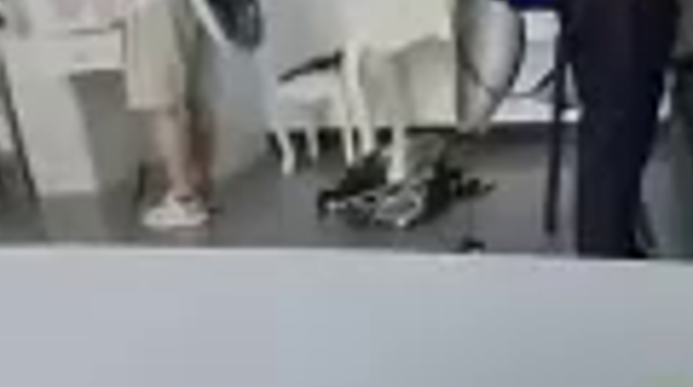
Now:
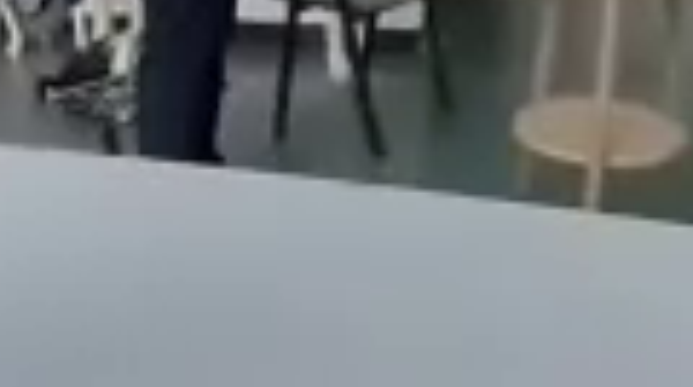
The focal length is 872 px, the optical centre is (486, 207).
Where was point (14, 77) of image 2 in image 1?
[292, 191]
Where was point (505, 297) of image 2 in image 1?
out of view
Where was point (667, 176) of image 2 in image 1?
out of view
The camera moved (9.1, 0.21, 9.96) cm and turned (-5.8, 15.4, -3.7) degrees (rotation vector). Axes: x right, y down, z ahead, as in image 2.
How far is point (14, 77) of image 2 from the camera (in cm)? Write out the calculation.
Same point in image 1: (292, 191)
Lens distortion: too large to triangulate
Depth ≈ 317.9 cm
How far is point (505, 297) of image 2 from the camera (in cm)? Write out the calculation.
Same point in image 1: out of view, so can't triangulate
Depth ≈ 32.4 cm
